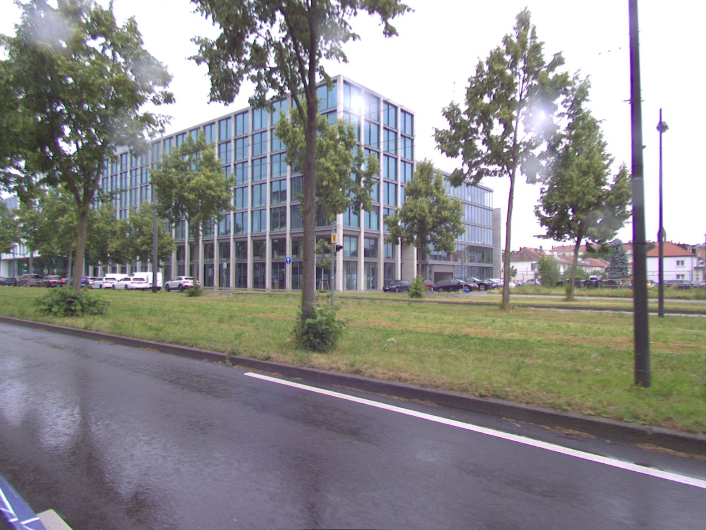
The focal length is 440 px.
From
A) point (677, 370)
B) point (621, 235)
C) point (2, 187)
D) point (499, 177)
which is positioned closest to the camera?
point (677, 370)

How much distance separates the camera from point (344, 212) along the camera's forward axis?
2099cm

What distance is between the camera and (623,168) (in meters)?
23.3

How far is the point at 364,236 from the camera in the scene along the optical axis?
54.5 meters

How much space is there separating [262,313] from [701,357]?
15460 millimetres

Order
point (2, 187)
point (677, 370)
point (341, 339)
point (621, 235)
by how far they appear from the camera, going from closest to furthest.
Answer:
point (677, 370) → point (341, 339) → point (2, 187) → point (621, 235)

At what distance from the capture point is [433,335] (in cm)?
1153

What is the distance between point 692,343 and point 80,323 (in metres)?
16.2

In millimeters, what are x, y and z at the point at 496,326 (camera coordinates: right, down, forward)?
(4598, 1918, 14220)

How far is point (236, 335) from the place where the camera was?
449 inches

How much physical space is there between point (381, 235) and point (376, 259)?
3831 mm

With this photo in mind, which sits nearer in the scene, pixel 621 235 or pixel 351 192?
pixel 351 192

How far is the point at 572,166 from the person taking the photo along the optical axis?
16.3m

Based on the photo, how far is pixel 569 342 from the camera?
32.6 ft

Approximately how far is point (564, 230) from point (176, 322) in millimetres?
22005

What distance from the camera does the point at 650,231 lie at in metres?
4.71

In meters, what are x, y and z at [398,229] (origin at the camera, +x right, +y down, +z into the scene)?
(3.30, -2.54, 31.98)

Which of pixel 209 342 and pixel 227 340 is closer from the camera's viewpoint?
pixel 209 342

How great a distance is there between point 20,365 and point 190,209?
917 inches

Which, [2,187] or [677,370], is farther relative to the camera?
[2,187]

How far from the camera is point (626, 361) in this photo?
24.6 feet

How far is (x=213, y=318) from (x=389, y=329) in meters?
7.80

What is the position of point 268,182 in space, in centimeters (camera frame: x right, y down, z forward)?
(-1130, -1070, 5836)
